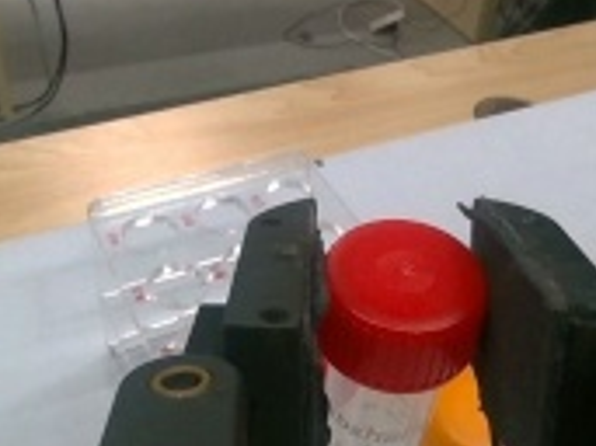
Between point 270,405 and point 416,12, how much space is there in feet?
7.00

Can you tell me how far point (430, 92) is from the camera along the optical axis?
0.49 metres

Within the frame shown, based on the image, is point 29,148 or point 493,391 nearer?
point 493,391

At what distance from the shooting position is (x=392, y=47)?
76.56 inches

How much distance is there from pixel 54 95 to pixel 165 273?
154.0cm

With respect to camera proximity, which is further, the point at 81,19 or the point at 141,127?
the point at 81,19

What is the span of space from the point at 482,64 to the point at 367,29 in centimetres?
154.1

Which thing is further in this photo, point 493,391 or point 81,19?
point 81,19

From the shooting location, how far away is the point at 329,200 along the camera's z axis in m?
0.36

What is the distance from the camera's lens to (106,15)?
1.99 metres

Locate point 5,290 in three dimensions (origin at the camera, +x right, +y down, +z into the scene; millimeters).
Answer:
(-119, 28, 310)

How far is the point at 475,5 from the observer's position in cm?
186.9

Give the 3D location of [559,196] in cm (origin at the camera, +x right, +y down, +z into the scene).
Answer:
(13.2, -1.3, 37.9)

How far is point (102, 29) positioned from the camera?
1.94 metres

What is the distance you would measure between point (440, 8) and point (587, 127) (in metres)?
1.71

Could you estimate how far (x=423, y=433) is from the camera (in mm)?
125

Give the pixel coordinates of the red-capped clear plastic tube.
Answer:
(399, 343)

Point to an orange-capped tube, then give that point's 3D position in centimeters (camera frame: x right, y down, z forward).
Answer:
(451, 440), at (2.5, 3.5, 11.9)

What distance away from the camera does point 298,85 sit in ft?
1.59
